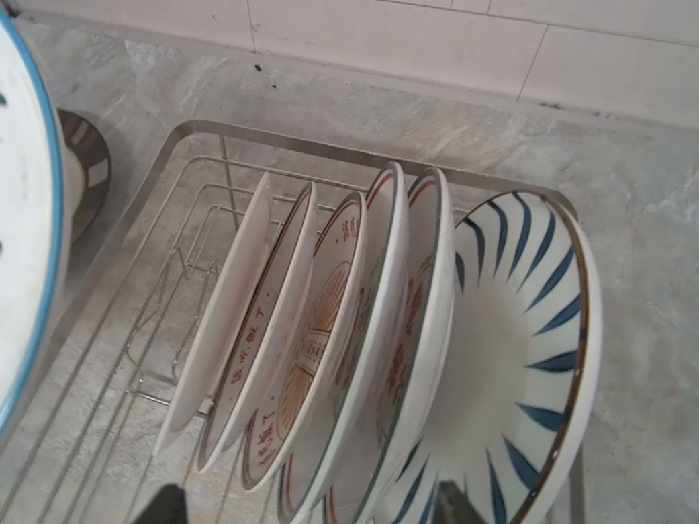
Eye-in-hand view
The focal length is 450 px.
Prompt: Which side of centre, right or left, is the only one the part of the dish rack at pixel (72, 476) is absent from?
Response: right

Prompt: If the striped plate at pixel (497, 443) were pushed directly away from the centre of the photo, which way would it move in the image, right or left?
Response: right

